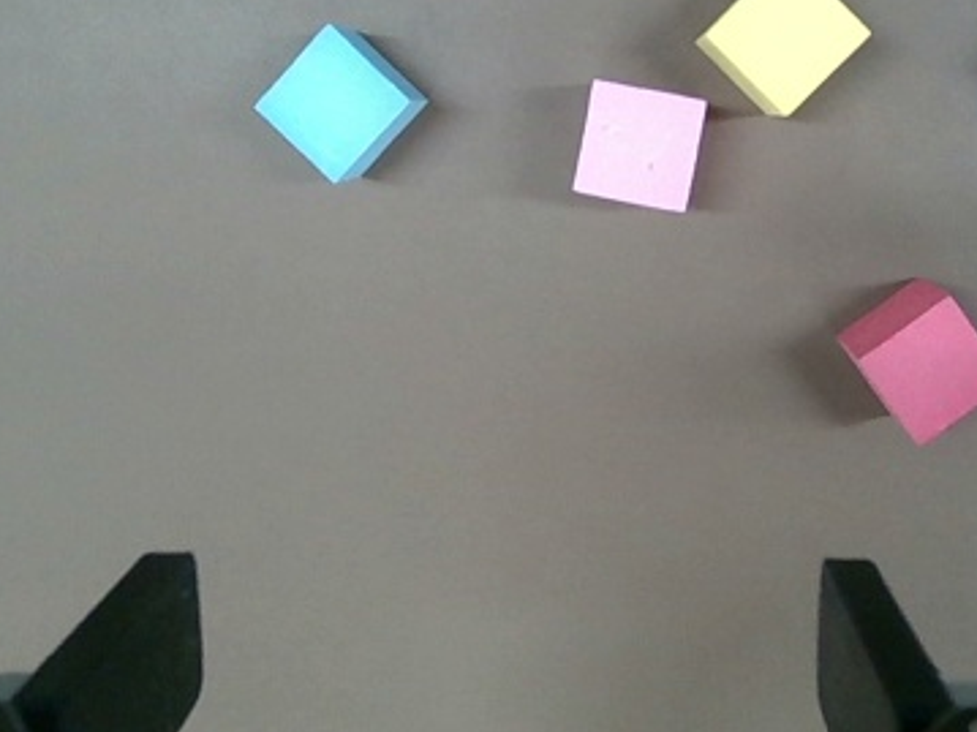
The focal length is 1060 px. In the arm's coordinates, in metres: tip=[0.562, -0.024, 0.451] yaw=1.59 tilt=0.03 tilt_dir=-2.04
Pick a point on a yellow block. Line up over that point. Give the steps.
Yellow block: at (787, 31)
Spot straight below the gripper: (582, 270)
Gap right in the image ≈ 0.110 m
Gap up in the image ≈ 0.130 m
Image right, in the arm's axes = (cos(yaw), sin(yaw)) = (cos(1.59), sin(1.59)) = (-0.019, 1.000)
Image up, in the arm's axes = (-sin(yaw), cos(yaw)) = (-1.000, -0.019)
Move = gap right × image right + gap up × image up = 0.110 × (-0.019, 1.000) + 0.130 × (-1.000, -0.019) = (-0.132, 0.108) m
New position = tip + move = (0.562, -0.024) + (-0.132, 0.108) = (0.430, 0.084) m
Distance to move = √((-0.132)² + 0.108²) = 0.171 m
Lined up already (within 0.02 m)? 0.171 ≥ 0.02, so no
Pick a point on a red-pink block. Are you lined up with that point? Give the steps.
Red-pink block: at (921, 352)
Spot straight below the gripper: (582, 270)
Gap right in the image ≈ 0.180 m
Gap up in the image ≈ -0.040 m
Image right, in the arm's axes = (cos(yaw), sin(yaw)) = (cos(1.59), sin(1.59)) = (-0.019, 1.000)
Image up, in the arm's axes = (-sin(yaw), cos(yaw)) = (-1.000, -0.019)
Move = gap right × image right + gap up × image up = 0.180 × (-0.019, 1.000) + (-0.040) × (-1.000, -0.019) = (0.037, 0.181) m
New position = tip + move = (0.562, -0.024) + (0.037, 0.181) = (0.599, 0.157) m
Distance to move = √(0.037² + 0.181²) = 0.185 m
Lined up (within 0.02 m)? 0.185 ≥ 0.02, so no
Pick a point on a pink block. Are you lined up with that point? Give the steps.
Pink block: at (640, 134)
Spot straight below the gripper: (582, 270)
Gap right in the image ≈ 0.034 m
Gap up in the image ≈ 0.078 m
Image right, in the arm's axes = (cos(yaw), sin(yaw)) = (cos(1.59), sin(1.59)) = (-0.019, 1.000)
Image up, in the arm's axes = (-sin(yaw), cos(yaw)) = (-1.000, -0.019)
Move = gap right × image right + gap up × image up = 0.034 × (-0.019, 1.000) + 0.078 × (-1.000, -0.019) = (-0.079, 0.033) m
New position = tip + move = (0.562, -0.024) + (-0.079, 0.033) = (0.483, 0.009) m
Distance to move = √((-0.079)² + 0.033²) = 0.086 m
Lined up (within 0.02 m)? 0.086 ≥ 0.02, so no
